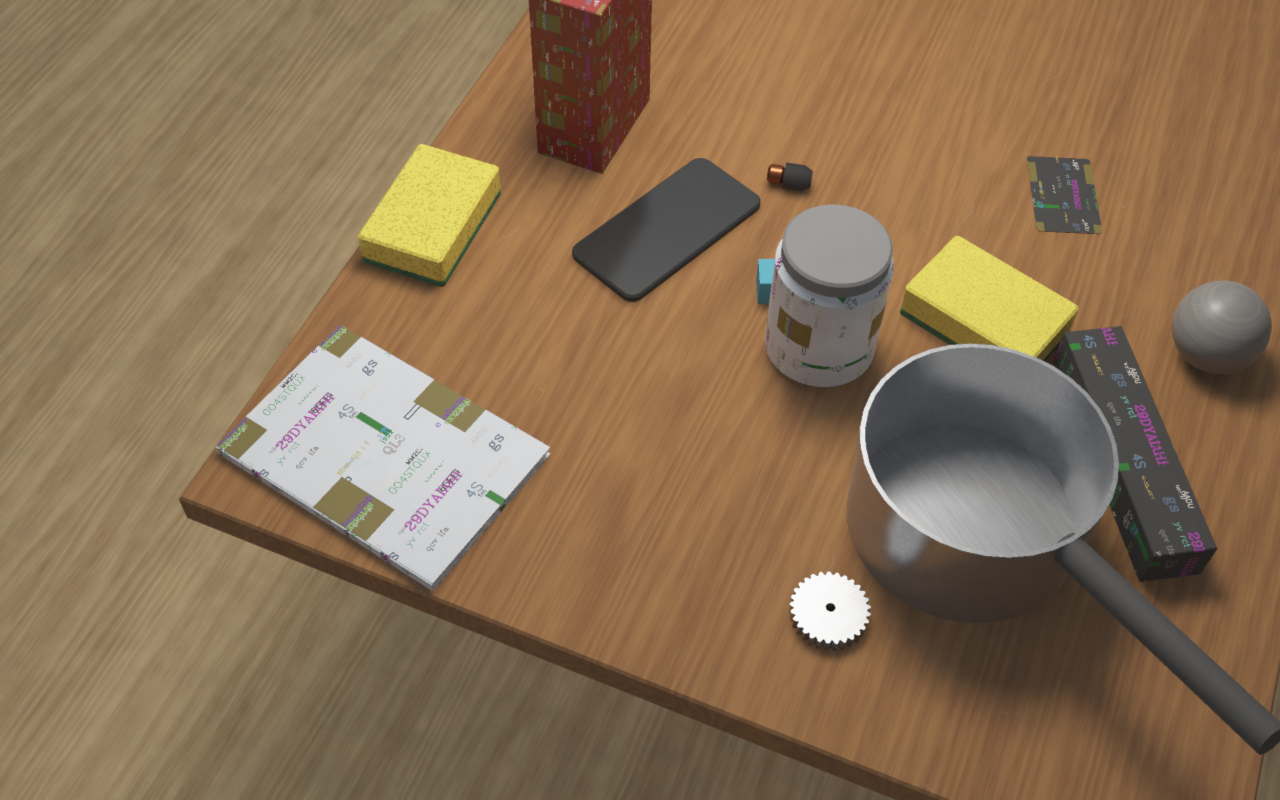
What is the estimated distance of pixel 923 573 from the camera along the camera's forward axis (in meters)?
0.978

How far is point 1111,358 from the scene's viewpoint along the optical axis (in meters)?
1.099

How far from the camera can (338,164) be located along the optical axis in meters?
2.236

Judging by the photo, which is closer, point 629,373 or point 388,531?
point 388,531

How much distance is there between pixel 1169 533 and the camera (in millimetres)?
1012

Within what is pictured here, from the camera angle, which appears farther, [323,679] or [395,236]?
[323,679]

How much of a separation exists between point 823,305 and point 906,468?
138 mm

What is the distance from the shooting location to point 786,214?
1229 mm

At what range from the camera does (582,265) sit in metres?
1.190

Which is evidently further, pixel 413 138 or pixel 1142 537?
pixel 413 138

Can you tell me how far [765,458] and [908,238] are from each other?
252 millimetres

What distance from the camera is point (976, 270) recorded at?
1.152 m

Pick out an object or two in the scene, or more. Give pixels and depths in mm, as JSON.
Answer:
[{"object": "plug", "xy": [790, 176], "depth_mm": 1229}, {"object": "phone", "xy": [665, 229], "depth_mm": 1207}]

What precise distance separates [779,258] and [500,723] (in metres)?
0.849

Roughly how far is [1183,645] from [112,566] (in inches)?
53.64

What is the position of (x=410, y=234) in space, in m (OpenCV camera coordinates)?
(-0.181, -0.130, 1.168)

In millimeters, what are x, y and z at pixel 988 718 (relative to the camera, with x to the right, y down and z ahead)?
(228, 209, 971)

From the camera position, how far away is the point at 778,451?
42.98 inches
